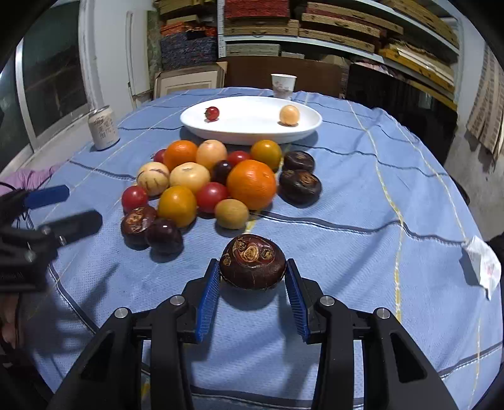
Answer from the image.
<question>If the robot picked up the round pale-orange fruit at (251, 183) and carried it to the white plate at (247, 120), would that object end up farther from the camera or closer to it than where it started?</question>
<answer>Farther.</answer>
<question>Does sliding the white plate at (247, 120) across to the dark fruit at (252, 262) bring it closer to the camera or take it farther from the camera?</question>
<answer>Closer.</answer>
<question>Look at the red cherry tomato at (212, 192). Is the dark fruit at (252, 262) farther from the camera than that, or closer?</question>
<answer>Closer.</answer>
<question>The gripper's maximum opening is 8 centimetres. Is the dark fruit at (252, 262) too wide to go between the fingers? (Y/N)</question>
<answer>N.</answer>
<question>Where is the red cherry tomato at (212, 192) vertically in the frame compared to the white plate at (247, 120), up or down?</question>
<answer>Down.</answer>
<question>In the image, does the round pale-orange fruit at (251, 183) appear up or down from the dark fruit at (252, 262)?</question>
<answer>Up.</answer>
